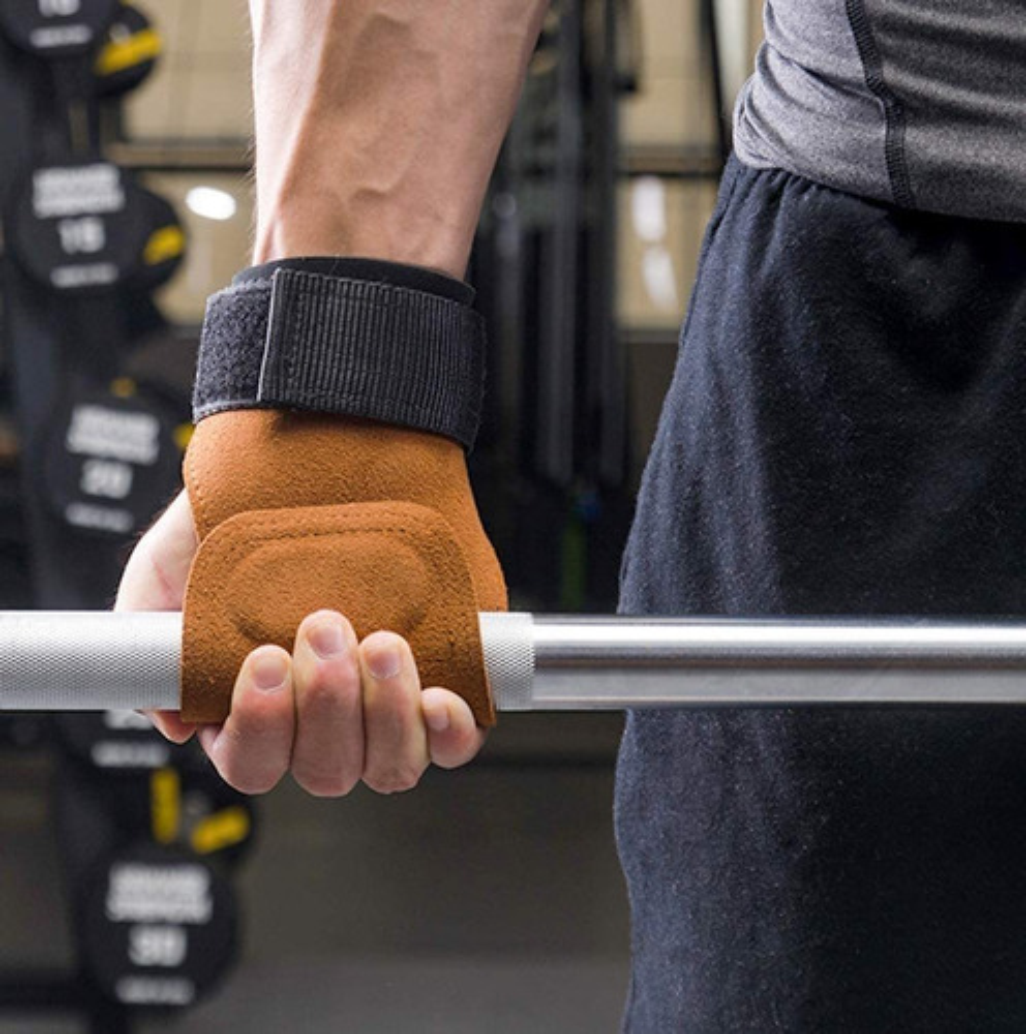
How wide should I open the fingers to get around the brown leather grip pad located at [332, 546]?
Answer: The width of the brown leather grip pad located at [332, 546] is 88 mm.
